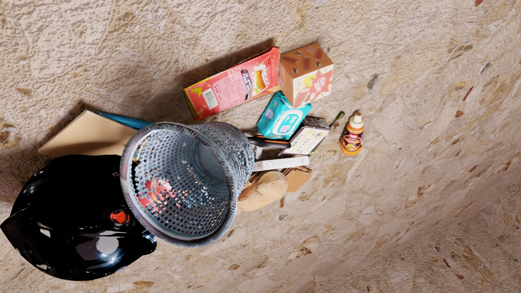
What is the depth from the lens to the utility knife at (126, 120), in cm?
76.3
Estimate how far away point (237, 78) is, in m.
0.728
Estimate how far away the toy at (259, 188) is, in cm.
109.5
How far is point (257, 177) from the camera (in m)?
1.134
